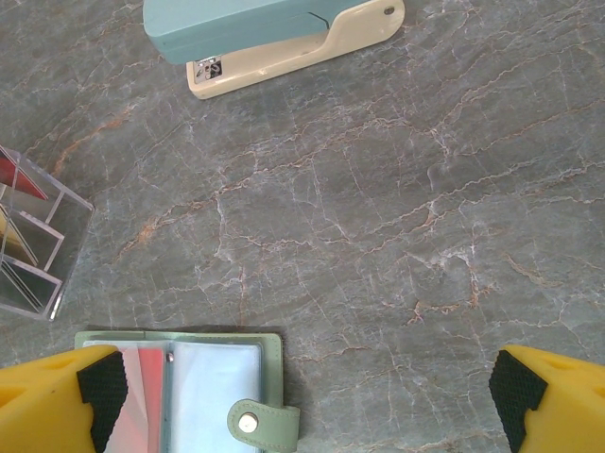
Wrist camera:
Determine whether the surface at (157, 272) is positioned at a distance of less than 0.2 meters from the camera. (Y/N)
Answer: N.
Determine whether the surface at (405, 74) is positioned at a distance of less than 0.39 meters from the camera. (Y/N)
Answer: Y.
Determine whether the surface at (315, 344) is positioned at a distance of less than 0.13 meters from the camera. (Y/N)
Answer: N.
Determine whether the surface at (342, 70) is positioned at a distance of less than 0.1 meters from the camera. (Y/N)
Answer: N.
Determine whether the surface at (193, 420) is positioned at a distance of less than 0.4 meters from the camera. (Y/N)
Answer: Y.
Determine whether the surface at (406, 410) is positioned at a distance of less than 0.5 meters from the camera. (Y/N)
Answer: Y.
